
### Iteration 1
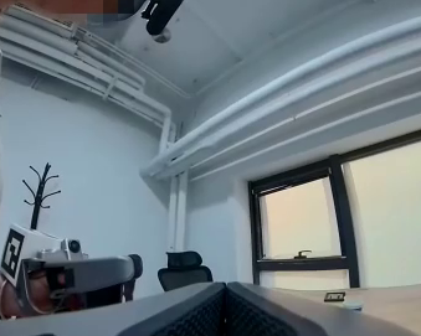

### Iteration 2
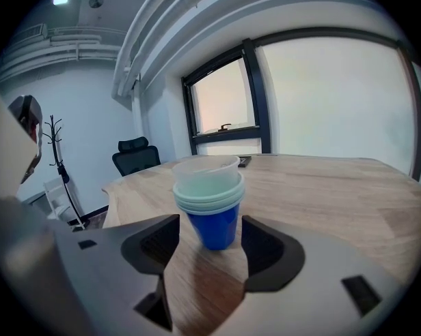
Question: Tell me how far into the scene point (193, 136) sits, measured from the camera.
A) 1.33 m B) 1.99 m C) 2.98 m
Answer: A

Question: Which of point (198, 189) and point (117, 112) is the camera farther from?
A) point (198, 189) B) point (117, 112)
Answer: B

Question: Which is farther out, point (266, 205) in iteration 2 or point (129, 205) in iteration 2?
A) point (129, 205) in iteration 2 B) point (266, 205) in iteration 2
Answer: A

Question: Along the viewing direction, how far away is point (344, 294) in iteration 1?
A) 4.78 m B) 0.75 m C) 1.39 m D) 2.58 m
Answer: B

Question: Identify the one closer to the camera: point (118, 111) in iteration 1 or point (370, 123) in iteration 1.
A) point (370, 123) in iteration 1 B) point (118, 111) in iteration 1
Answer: A

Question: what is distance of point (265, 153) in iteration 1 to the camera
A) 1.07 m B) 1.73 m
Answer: B

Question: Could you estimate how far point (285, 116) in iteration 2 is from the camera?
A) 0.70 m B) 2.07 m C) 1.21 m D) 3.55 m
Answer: A

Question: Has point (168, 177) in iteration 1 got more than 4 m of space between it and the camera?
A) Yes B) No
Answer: B

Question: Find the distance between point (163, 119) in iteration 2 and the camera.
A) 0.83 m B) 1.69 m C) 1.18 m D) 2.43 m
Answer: C

